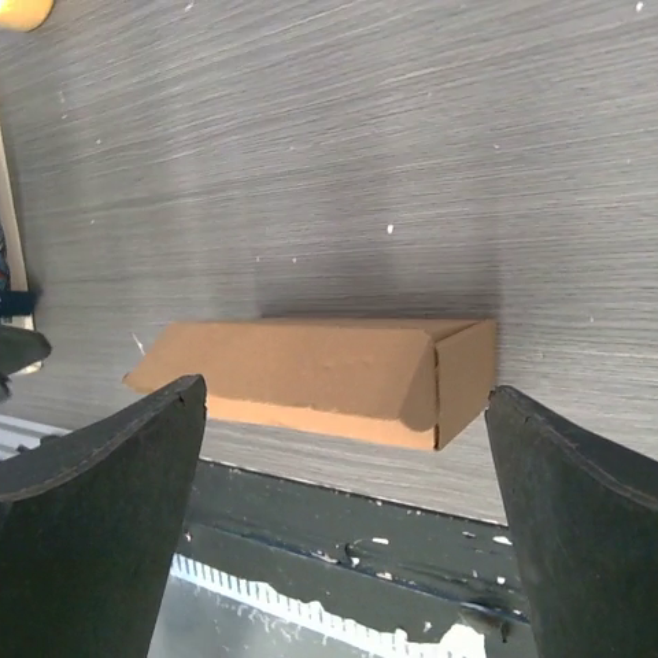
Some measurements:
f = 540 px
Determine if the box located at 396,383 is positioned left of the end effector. no
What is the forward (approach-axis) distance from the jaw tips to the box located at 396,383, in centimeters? Approximately 5 cm.
